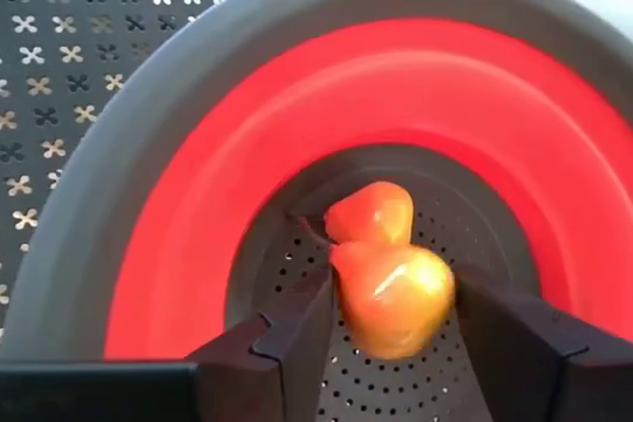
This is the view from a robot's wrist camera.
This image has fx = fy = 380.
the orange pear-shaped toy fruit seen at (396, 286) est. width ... 3 centimetres
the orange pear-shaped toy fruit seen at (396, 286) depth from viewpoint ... 9 centimetres
